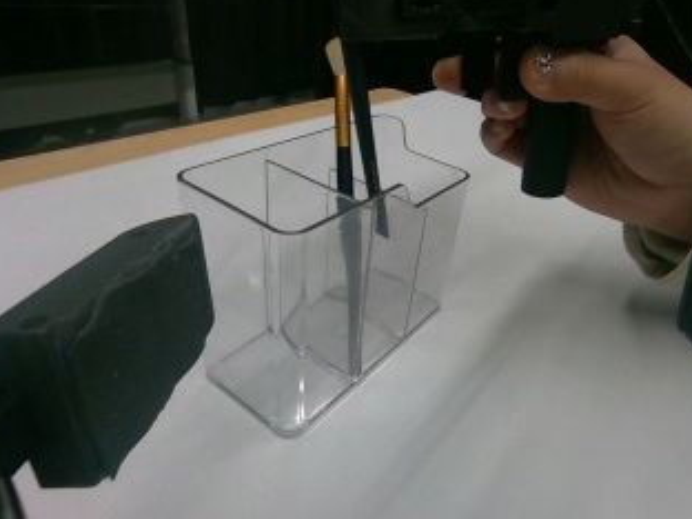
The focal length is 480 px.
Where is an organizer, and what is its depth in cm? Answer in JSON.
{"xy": [329, 260], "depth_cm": 16.7}
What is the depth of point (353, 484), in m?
0.189
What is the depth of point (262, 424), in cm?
20.7
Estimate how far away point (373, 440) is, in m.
0.207
